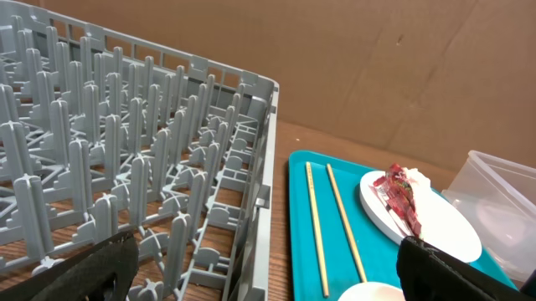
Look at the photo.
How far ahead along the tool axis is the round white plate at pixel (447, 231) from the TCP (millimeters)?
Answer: 249 mm
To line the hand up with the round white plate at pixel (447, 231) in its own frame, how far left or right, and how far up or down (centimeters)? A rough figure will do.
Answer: 28 cm to the right / 22 cm down
